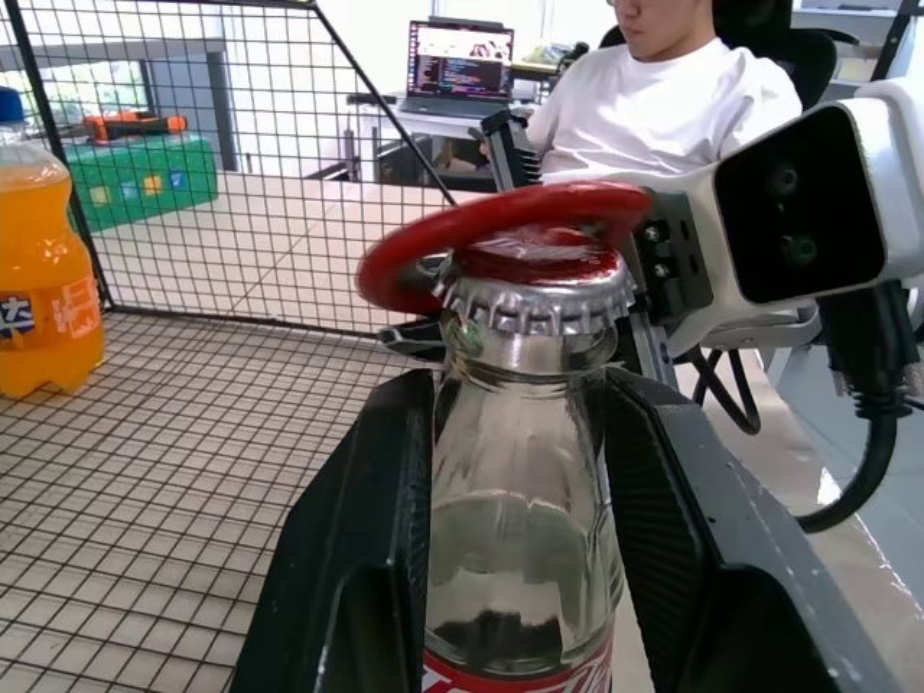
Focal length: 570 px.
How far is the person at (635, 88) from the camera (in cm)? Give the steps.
True span ≈ 41.7 cm
Edges: (550, 93), (792, 81)
Span in pixels = √((792 − 550)² + (93 − 81)²) = 242 px
Depth = focal length × true span / span in pixels = 570 × 41.7 / 242 = 98.2 cm
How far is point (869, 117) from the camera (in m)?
0.116
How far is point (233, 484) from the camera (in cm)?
27.8
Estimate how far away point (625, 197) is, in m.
0.077
